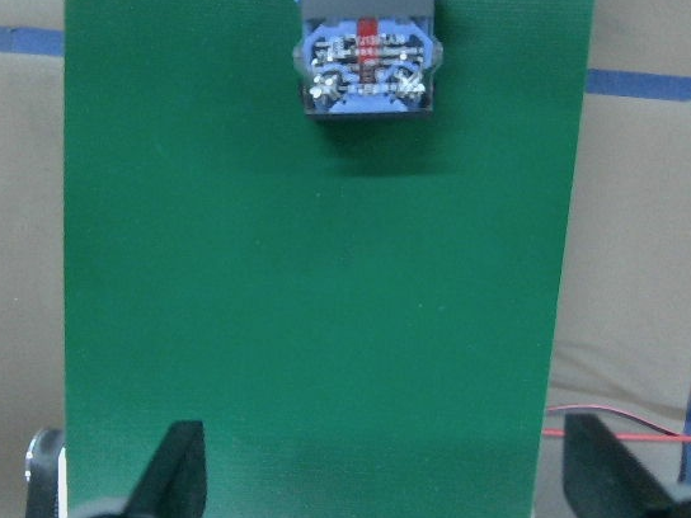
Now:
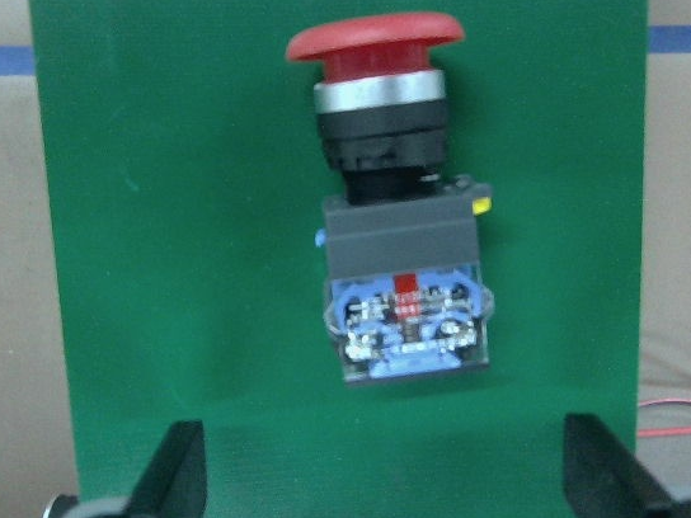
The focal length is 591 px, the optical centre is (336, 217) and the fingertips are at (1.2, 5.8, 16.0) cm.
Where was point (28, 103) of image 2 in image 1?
[55, 80]
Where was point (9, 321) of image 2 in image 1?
[17, 272]
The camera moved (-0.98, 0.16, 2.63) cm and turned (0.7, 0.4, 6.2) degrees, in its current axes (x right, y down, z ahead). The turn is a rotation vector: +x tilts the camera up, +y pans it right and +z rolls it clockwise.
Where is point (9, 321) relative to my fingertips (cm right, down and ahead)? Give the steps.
Match in image 1: (17, 272)
Lens distortion: small, but the parallax is too slight for a reliable depth
Estimated depth ≈ 22.1 cm
Right of the camera = (x - centre x) * depth / focal length = (9 - 336) * 22.1 / 591 = -12.2 cm
Down from the camera = (y - centre y) * depth / focal length = (321 - 217) * 22.1 / 591 = 3.9 cm
From the fingertips = (right, down, depth) - fingertips = (-12.2, 3.9, 22.1) - (1.2, 5.8, 16.0) = (-13.4, -1.9, 6.1) cm
Is that point where the fingertips would close? no
